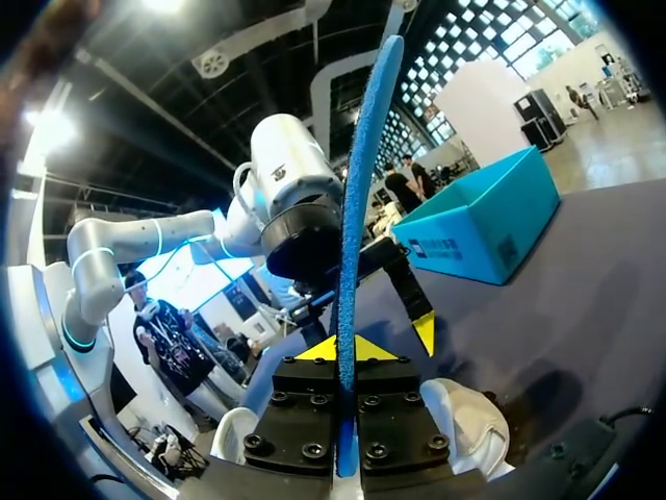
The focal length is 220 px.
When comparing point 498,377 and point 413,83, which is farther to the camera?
point 413,83

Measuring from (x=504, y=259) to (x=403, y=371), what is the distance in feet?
1.013

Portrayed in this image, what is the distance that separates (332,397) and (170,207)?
703.5 centimetres

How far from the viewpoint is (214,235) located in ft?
1.708

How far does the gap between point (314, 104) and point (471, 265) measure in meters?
6.439

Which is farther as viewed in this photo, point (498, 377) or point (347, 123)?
point (347, 123)

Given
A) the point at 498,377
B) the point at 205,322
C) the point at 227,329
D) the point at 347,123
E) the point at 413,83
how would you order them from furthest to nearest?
the point at 347,123, the point at 413,83, the point at 227,329, the point at 205,322, the point at 498,377

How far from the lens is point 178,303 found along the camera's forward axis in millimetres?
1439

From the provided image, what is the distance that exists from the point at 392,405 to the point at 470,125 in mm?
6234

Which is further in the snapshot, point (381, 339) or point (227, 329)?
point (227, 329)

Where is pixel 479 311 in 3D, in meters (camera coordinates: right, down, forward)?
(0.198, 0.084, 0.281)

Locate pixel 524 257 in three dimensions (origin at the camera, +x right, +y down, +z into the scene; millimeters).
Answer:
(309, 3, 291)

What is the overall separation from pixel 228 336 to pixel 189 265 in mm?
2061

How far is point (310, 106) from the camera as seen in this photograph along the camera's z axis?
5.174m

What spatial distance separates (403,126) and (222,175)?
6166 millimetres

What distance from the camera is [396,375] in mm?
73

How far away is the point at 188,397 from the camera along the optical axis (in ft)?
3.307

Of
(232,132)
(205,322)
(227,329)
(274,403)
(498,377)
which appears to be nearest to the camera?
(274,403)

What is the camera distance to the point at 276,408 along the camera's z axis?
6.0 cm

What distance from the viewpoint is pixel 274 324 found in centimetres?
411.4

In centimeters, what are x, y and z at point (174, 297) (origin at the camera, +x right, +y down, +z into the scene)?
(-149.7, 35.4, 143.2)

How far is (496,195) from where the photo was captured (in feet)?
0.900

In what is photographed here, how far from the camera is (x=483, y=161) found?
15.079 ft
